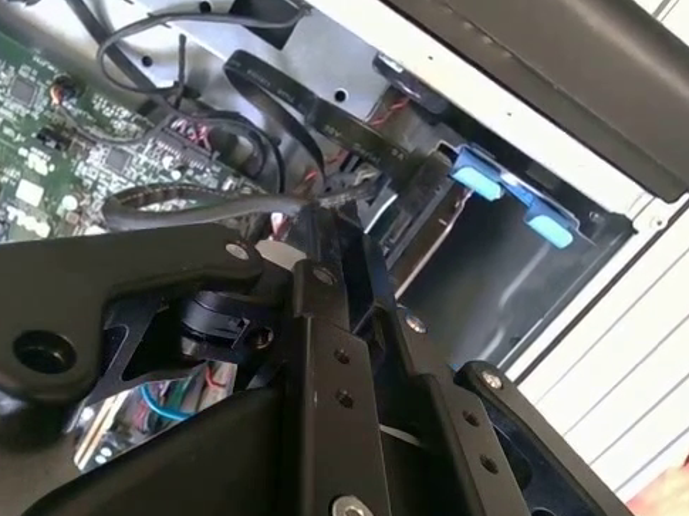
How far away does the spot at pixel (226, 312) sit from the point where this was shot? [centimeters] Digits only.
10.8
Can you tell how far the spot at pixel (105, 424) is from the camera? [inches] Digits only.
14.8
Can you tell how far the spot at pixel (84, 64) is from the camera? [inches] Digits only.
11.9
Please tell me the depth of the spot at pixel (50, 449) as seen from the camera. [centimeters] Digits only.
6.8
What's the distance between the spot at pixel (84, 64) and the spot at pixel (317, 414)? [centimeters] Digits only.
29.4
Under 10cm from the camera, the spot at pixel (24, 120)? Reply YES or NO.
NO
